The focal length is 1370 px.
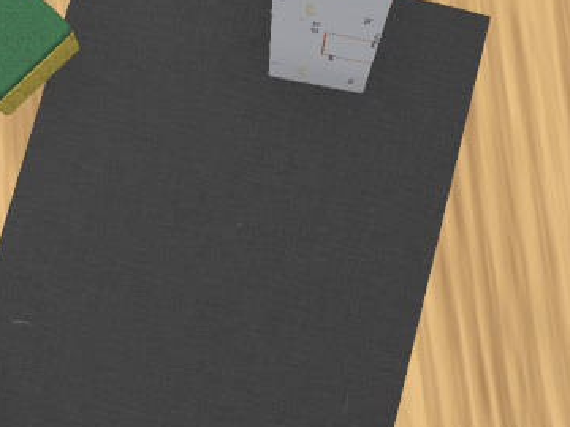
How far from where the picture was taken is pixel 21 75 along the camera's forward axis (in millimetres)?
704

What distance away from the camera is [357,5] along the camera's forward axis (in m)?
0.604

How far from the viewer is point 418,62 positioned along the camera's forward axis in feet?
2.454

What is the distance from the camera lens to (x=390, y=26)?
2.464 feet

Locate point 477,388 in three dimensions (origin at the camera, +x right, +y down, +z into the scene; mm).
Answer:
(101, 92, 719)

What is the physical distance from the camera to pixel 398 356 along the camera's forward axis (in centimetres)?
72.1

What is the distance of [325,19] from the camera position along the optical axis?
0.631 metres

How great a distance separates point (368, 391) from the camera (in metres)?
0.717

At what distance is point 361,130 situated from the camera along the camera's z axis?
0.741 m

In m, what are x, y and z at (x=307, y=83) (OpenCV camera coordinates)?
(0.012, -0.071, 0.743)

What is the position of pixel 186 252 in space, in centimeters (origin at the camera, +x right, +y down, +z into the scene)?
(-5.3, 2.1, 72.7)

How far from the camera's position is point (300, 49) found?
2.248ft
